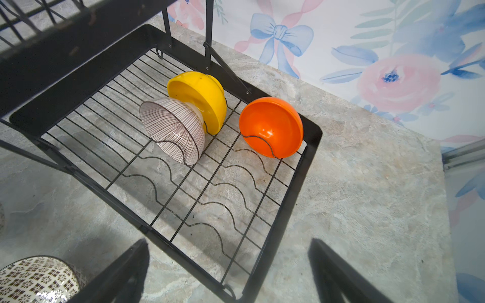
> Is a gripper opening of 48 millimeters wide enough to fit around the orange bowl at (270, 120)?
Nope.
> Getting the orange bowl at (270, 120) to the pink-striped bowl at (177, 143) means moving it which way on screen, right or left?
Left.
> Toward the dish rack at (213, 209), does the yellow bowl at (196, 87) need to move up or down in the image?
Down.
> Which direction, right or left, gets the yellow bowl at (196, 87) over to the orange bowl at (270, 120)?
Right.
